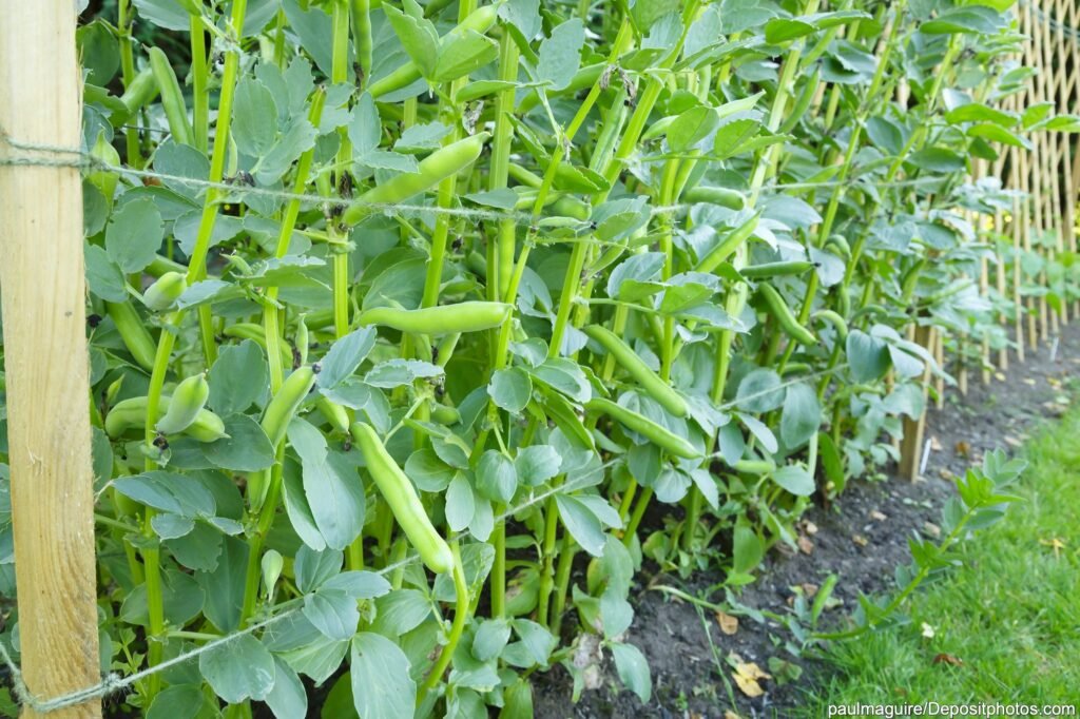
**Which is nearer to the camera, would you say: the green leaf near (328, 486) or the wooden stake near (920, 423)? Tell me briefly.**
The green leaf, it seems.

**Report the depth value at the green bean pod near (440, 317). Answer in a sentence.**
Its depth is about 0.97 metres.

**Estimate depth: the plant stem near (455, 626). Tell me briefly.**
Close to 1.09 metres.

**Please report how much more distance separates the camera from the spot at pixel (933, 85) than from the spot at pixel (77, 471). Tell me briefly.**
Close to 0.74 metres.

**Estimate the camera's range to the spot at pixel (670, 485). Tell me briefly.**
Estimated at 1.36 metres.

